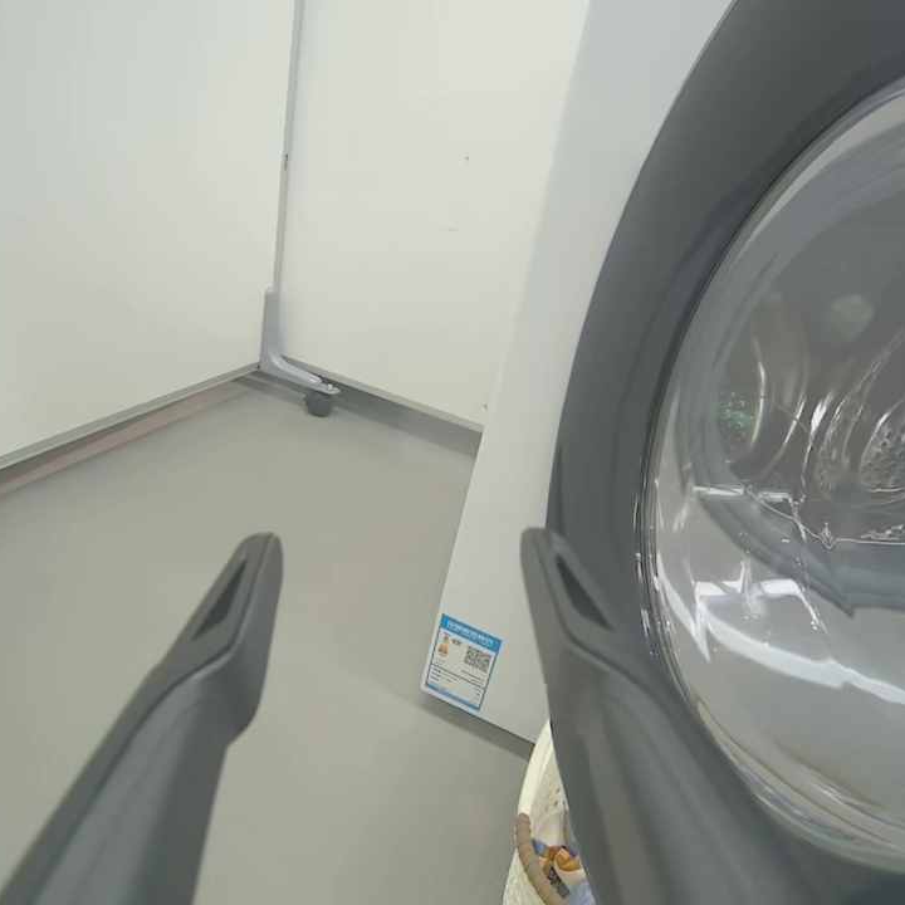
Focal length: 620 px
### The blue label sticker @ (464, 645): how wide (millimetres)? A rough figure will do. Use a full sentence.
The width across the blue label sticker @ (464, 645) works out to 60 mm.

### Which sits further from the lens, the blue label sticker @ (464, 645) or the basket @ (531, 802)? Use a full sentence.
Of the basket @ (531, 802) and the blue label sticker @ (464, 645), the one farther from the camera is the blue label sticker.

### Find the real distance, not the image one, between the basket @ (531, 802) and the blue label sticker @ (464, 645). Measure in millimetres. A rough figure will do. Use a full sentence.
The segment joining the basket @ (531, 802) and the blue label sticker @ (464, 645) has a length of 178 mm.

